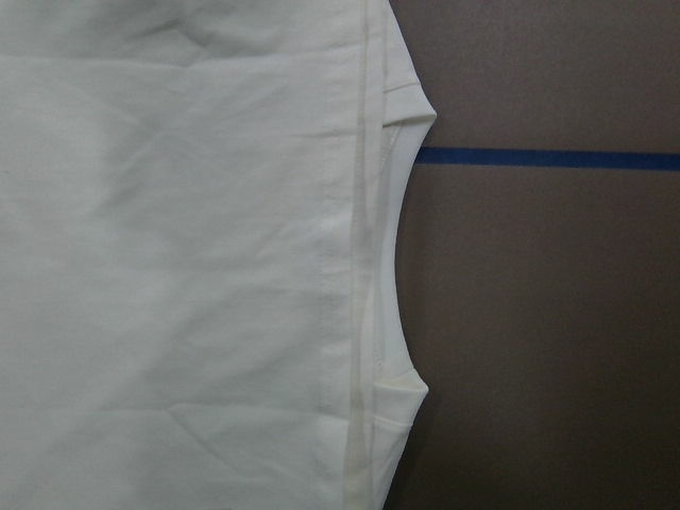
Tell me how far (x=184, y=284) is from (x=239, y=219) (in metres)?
0.051

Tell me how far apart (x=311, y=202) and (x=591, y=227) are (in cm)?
16.6

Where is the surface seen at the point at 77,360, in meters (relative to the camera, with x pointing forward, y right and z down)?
(0.297, -0.160, 0.065)

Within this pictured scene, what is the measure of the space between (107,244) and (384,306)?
0.562 ft

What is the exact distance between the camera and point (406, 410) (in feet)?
0.935

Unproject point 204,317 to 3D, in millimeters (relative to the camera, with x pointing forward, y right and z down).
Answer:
(291, -81, 38)

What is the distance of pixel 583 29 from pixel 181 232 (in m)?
0.271

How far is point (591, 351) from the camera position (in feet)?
0.947

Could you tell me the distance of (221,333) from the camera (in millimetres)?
290

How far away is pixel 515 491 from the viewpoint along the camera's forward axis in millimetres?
289

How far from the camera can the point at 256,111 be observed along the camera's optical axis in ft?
0.962

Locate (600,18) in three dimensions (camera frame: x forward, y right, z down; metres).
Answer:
(0.293, 0.155, -0.141)

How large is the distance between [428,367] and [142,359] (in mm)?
170

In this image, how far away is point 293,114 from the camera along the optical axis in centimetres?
29.1

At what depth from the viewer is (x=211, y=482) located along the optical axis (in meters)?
0.291

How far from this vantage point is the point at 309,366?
28.6 cm

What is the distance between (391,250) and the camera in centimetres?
28.7

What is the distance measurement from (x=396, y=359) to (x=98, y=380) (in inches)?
7.06
